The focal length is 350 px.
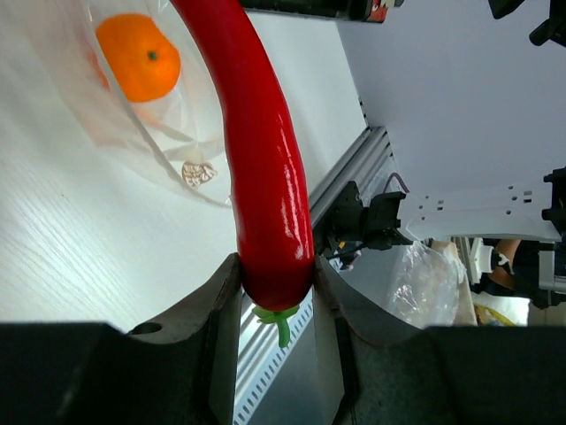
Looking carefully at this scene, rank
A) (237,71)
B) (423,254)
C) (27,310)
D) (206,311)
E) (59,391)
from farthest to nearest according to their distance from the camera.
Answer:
(423,254), (27,310), (237,71), (206,311), (59,391)

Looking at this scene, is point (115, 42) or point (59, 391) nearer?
point (59, 391)

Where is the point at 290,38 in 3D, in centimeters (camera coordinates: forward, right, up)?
(55.2, 1.0, 28.5)

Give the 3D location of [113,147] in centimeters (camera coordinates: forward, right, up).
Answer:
(34.1, -17.0, 6.8)

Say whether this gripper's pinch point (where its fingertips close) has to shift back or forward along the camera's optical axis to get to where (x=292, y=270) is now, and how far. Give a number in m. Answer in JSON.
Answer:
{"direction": "back", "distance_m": 0.023}

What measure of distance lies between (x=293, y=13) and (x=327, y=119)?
48.6 centimetres

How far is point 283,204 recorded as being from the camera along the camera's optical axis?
0.122 metres

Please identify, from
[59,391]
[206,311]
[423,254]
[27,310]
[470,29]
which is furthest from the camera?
[423,254]

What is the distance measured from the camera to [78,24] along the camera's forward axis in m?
0.315

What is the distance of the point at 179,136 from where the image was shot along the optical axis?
398 millimetres

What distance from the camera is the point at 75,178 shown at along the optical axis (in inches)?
12.42

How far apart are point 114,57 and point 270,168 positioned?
0.252m

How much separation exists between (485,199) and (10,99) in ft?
1.687

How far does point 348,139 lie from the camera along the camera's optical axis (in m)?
0.697

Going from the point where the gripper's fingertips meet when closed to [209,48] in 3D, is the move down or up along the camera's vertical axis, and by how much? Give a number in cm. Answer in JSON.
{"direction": "up", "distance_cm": 7.7}

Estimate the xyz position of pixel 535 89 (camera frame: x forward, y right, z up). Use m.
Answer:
(0.619, 0.456, 0.229)

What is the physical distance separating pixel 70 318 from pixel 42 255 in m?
0.064

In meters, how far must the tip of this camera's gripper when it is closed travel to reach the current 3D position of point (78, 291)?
0.260

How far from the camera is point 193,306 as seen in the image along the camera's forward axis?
0.281 feet

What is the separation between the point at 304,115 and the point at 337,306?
532mm

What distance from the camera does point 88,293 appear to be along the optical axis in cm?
32.5

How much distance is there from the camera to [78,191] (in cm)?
31.8

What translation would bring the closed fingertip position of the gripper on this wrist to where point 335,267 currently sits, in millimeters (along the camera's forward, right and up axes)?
(512, 100, -80)

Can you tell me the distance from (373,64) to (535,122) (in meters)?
0.336

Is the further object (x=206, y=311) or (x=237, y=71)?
(x=237, y=71)

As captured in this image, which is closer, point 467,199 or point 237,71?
point 237,71

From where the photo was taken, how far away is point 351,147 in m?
0.717
